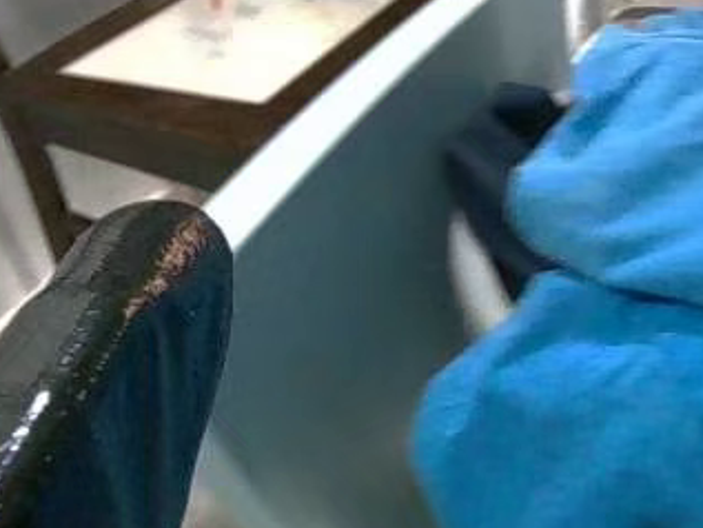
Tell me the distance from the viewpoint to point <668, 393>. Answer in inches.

Looks like 10.1 in.

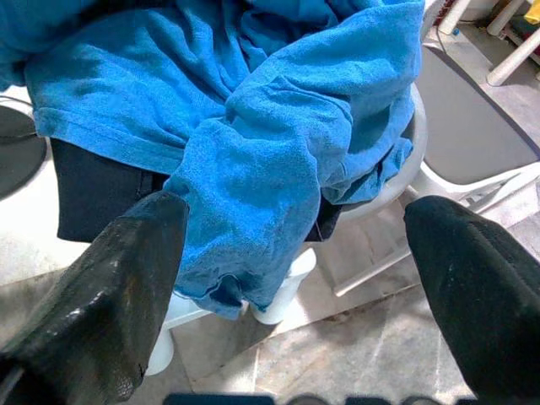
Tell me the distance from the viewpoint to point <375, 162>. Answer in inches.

Looks like 8.7 in.

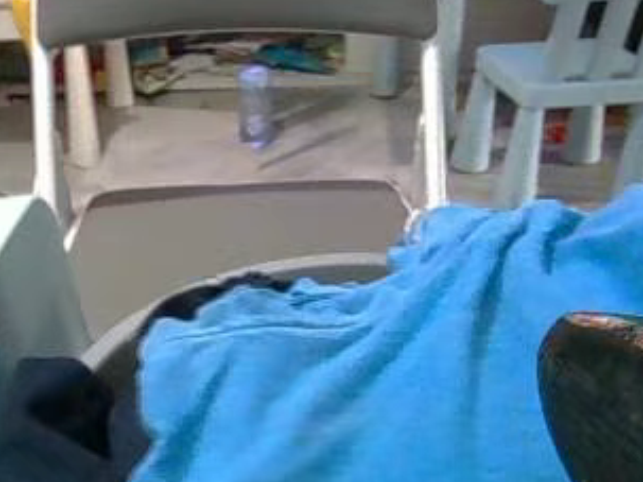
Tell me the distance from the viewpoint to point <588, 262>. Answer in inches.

Looks like 11.8 in.

